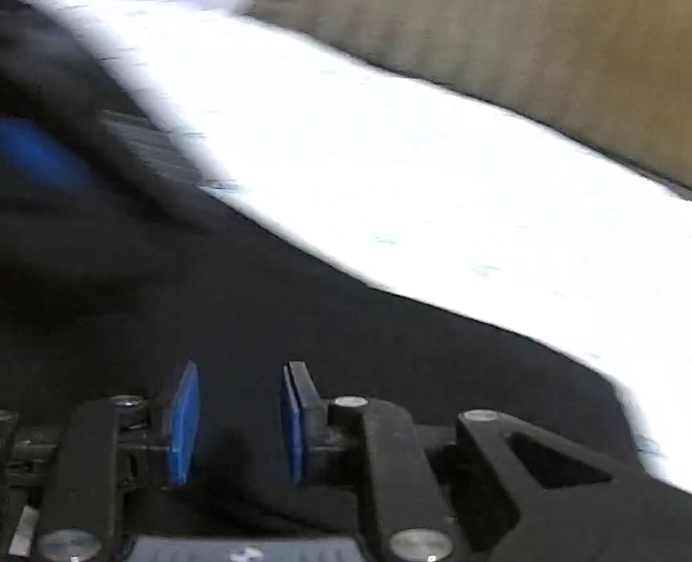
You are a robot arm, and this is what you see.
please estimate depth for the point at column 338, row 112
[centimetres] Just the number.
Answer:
61.1
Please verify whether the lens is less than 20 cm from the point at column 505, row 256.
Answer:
no
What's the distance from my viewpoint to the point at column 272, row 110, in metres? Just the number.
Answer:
0.548
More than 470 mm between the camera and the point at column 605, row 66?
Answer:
yes
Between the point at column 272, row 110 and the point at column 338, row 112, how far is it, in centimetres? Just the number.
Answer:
9.0
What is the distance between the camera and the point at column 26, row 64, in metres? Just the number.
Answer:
0.126
